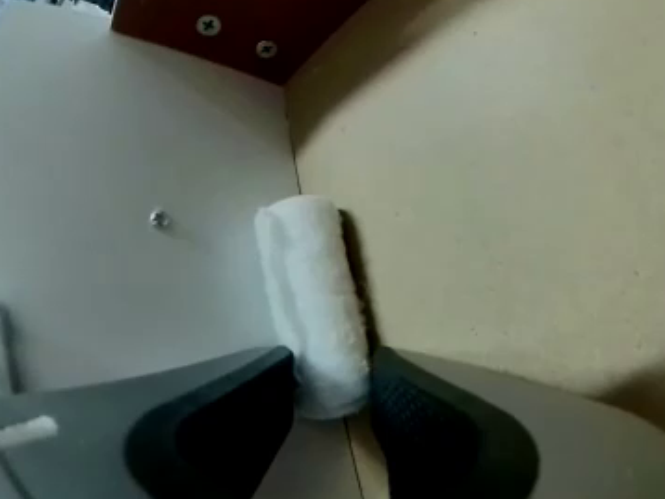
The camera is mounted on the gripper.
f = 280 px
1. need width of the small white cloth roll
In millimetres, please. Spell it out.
Thirty-three millimetres
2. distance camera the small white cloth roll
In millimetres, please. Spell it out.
One hundred five millimetres
